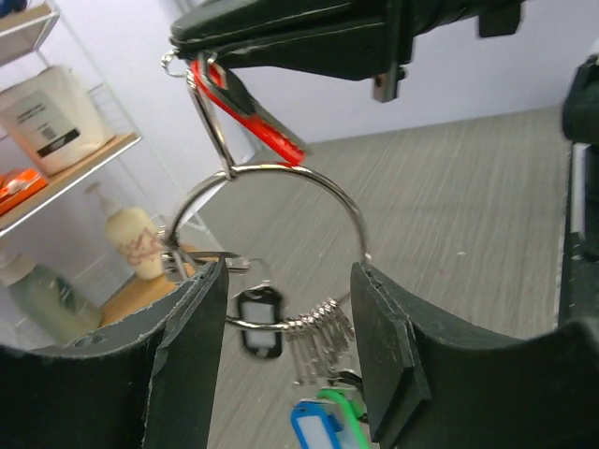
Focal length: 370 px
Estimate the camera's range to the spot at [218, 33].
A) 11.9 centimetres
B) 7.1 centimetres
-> A)
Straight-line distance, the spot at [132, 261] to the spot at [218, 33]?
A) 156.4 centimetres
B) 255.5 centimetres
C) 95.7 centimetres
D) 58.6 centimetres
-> D)
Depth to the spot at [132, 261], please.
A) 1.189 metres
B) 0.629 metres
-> B)
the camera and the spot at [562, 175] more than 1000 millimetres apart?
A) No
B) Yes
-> A)
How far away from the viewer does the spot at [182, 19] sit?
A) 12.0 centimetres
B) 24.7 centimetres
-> A)
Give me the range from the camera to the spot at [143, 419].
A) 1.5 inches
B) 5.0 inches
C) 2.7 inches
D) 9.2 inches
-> C)
